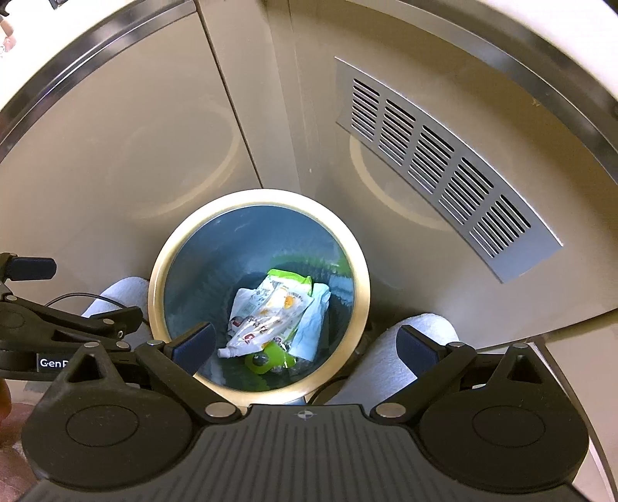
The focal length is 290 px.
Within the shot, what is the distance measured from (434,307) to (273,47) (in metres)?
0.44

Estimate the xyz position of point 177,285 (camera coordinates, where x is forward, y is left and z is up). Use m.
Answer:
(0.436, 0.214, -0.042)

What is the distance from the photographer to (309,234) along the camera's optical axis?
524mm

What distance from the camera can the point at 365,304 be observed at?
406 mm

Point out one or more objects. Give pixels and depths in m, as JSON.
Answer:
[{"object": "green wrapper", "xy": [290, 278], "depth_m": 0.655}, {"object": "white drink pouch", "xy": [267, 324], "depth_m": 0.577}, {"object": "metal vent grille", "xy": [440, 166], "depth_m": 0.219}]

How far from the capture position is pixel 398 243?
40.2 cm

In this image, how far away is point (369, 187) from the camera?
37.7 cm

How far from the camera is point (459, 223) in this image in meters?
0.24

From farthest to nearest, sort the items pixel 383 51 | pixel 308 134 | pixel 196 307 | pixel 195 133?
pixel 196 307
pixel 308 134
pixel 195 133
pixel 383 51

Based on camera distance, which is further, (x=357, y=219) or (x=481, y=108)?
(x=357, y=219)

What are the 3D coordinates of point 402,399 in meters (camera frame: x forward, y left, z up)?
(0.061, -0.023, -0.034)

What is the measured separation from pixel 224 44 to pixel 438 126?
0.26 m

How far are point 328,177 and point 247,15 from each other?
291 millimetres

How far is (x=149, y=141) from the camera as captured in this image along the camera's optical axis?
302 millimetres

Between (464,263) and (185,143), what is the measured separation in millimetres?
376

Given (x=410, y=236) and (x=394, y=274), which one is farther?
(x=394, y=274)

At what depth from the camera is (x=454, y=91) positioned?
0.15 m

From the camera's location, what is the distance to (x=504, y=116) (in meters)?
0.13
